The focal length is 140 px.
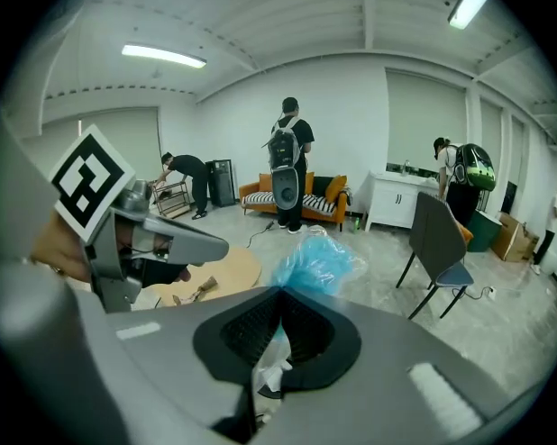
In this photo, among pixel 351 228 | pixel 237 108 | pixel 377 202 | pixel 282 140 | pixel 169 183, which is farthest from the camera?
pixel 169 183

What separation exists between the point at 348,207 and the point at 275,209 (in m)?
1.217

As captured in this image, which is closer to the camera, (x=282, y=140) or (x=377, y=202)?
(x=282, y=140)

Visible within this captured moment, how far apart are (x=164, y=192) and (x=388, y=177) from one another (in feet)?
13.330

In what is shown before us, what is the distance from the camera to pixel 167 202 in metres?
2.635

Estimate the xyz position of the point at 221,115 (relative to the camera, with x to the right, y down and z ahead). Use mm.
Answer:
(-1265, -2332, 2405)

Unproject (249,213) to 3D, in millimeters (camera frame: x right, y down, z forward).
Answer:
(-550, -177, 2521)

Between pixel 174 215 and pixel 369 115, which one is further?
pixel 174 215

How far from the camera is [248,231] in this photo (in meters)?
1.870

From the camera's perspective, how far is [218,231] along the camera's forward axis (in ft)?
6.256

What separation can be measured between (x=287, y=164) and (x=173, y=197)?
2.911 meters

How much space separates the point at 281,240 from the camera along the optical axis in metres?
1.628

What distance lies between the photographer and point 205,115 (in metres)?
2.561

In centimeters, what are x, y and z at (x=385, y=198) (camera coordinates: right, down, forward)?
(130.7, -29.1, 139.9)

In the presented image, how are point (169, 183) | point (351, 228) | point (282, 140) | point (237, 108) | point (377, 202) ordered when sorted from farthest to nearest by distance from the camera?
1. point (169, 183)
2. point (237, 108)
3. point (351, 228)
4. point (377, 202)
5. point (282, 140)

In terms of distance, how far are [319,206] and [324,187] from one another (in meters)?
0.548

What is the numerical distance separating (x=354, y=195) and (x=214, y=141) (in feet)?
10.516

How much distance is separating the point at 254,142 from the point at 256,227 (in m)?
1.652

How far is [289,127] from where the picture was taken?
4.015ft

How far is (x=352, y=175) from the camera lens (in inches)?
73.49

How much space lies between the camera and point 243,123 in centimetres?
228.8

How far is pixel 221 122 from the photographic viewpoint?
247.0 centimetres

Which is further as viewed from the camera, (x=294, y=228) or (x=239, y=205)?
(x=239, y=205)
